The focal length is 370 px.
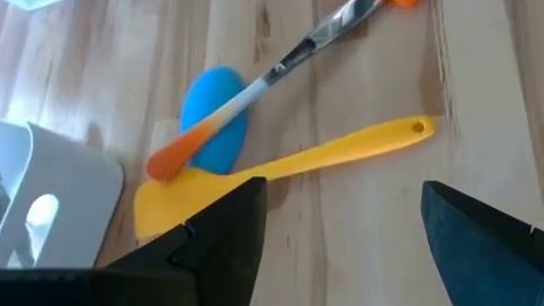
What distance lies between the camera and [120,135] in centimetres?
31.9

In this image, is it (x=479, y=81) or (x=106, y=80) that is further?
(x=106, y=80)

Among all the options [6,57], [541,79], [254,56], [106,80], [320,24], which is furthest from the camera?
[6,57]

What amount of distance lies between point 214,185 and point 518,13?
224mm

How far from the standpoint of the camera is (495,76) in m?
0.209

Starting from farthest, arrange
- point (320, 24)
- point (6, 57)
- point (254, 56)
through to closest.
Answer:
point (6, 57), point (254, 56), point (320, 24)

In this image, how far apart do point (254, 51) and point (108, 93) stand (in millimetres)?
142

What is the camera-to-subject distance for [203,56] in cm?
30.5

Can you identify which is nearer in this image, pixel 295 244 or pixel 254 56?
pixel 295 244

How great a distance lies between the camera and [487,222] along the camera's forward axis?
7.3 cm

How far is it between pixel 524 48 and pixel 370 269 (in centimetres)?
16.2

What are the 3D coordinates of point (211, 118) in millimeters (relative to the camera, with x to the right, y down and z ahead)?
(-41, -24, 257)

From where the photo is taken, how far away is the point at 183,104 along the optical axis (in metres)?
0.289

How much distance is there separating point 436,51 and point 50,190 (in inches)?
10.24

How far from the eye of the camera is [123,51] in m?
0.344

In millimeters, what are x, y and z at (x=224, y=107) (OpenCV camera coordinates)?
(-32, -31, 256)

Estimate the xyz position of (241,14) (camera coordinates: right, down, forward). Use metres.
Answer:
(-0.024, -0.114, 0.300)

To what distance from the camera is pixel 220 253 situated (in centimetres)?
7.2

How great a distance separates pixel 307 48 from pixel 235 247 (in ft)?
0.651

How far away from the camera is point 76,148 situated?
26.5 cm

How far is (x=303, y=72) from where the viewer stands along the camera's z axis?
0.264 m

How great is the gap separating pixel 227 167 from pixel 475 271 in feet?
0.662

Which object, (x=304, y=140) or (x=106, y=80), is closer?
(x=304, y=140)
